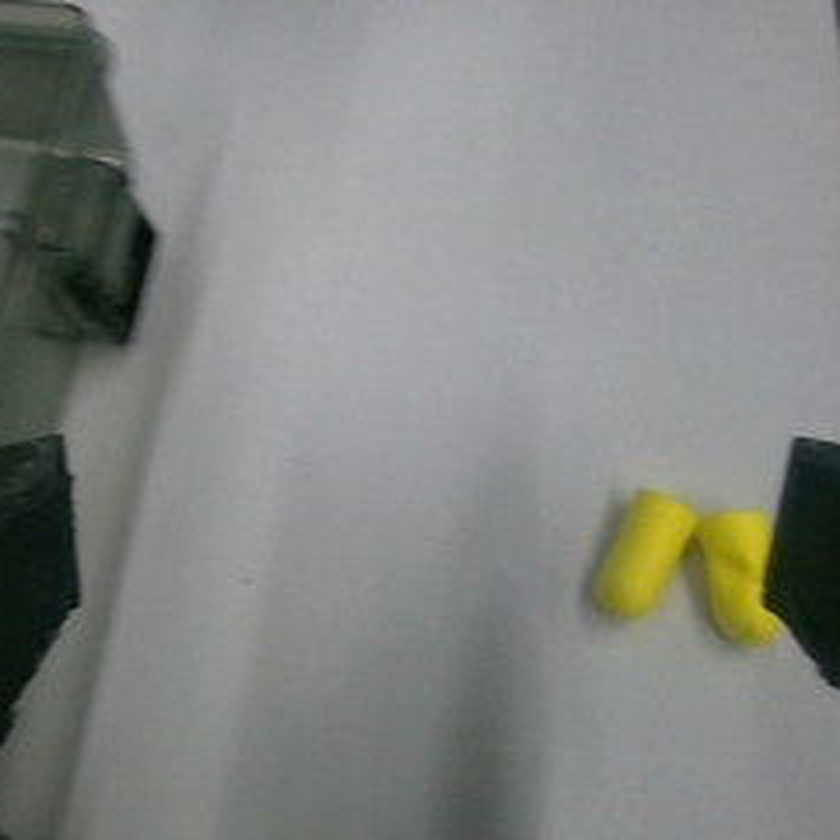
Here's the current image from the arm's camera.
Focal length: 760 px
The overall length of the little yellow capsule at pixel (x=659, y=523) works out to 0.024 m.
The little yellow capsule at pixel (x=659, y=523) has a width of 0.011 m.
Going straight from the yellow earplug at pixel (x=733, y=533) to the little yellow capsule at pixel (x=659, y=523) covers 0.015 m.
